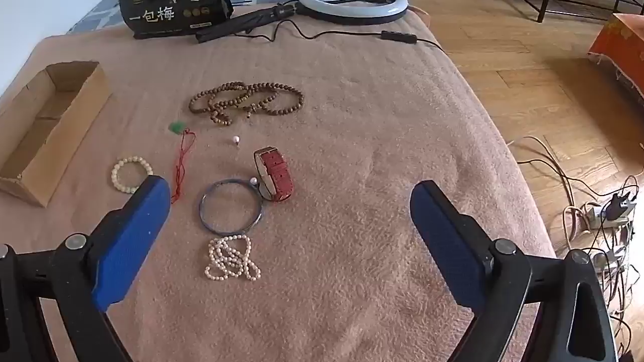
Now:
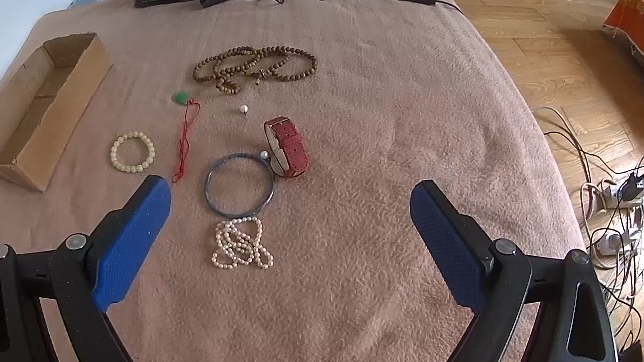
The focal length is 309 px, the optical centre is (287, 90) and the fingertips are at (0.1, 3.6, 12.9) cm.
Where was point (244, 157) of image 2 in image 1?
[235, 182]
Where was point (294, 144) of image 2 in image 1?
[280, 171]
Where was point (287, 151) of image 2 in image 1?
[274, 177]
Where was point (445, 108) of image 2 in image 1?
[421, 140]
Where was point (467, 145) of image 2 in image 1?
[440, 173]
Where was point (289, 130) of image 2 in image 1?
[276, 158]
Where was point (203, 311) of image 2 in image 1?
[196, 318]
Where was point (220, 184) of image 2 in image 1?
[213, 206]
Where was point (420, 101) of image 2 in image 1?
[398, 134]
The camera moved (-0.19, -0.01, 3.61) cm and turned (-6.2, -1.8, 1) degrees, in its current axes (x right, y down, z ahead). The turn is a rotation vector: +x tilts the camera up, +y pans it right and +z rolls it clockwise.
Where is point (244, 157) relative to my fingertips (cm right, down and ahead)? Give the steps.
Match in image 1: (235, 182)
Lens distortion: too large to triangulate
Estimated depth ≈ 30.7 cm
Right of the camera = (x − centre x) × depth ÷ focal length = (244 − 287) × 30.7 ÷ 309 = -4.3 cm
Down from the camera = (y − centre y) × depth ÷ focal length = (157 − 90) × 30.7 ÷ 309 = 6.7 cm
Offset = (right, down, depth) − fingertips = (-4.3, 6.7, 30.7) − (0.1, 3.6, 12.9) = (-4.4, 3.1, 17.8) cm
Would the fingertips close on that exact spot? no
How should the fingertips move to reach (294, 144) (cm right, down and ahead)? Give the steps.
Match in image 1: (280, 171)
Lens distortion: small
Corrected for the turn = (280, 171) rotated by (6.2, 1.8, -1) degrees = (291, 136)
Parallax in y = 136 − 144 = -8 px, too small to triangulate
Estimated depth ≈ 25.7 cm
Right of the camera = (x − centre x) × depth ÷ focal length = (294 − 287) × 25.7 ÷ 309 = 0.6 cm
Down from the camera = (y − centre y) × depth ÷ focal length = (144 − 90) × 25.7 ÷ 309 = 4.5 cm
Offset = (right, down, depth) − fingertips = (0.6, 4.5, 25.7) − (0.1, 3.6, 12.9) = (0.5, 0.9, 12.8) cm
Would the fingertips close on that exact spot? no
